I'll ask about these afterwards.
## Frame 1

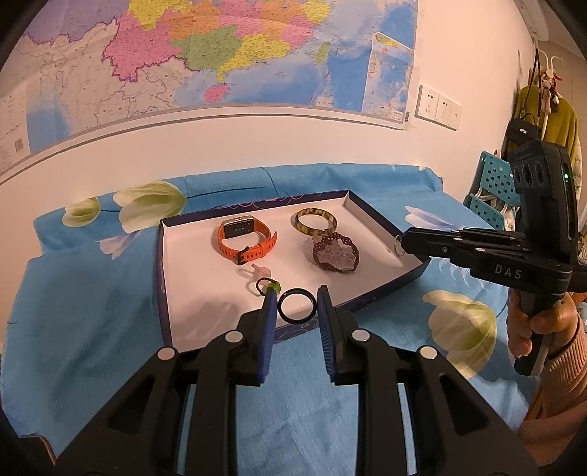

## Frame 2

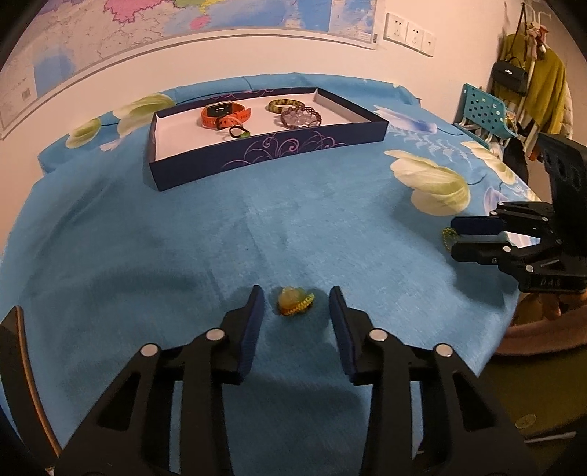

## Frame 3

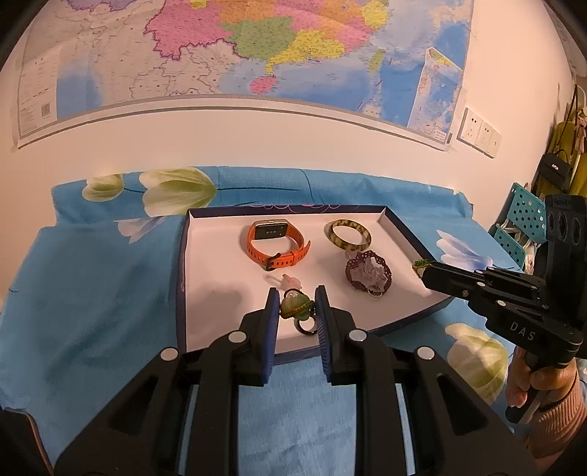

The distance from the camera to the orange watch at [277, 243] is two hundred seventy-two millimetres.
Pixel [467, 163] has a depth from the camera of four hundred sixty-one millimetres.
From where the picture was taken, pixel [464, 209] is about five hundred twenty-five millimetres away.
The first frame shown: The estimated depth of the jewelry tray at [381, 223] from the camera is three hundred eighteen millimetres.
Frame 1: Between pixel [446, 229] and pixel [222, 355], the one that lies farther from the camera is pixel [446, 229].
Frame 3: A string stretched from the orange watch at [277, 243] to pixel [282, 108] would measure one hundred ninety-eight millimetres.
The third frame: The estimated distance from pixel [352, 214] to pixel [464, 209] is four hundred fifty-four millimetres.
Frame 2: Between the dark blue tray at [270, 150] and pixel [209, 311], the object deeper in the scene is the dark blue tray at [270, 150].
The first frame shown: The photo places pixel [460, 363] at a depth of one hundred sixty-two millimetres.
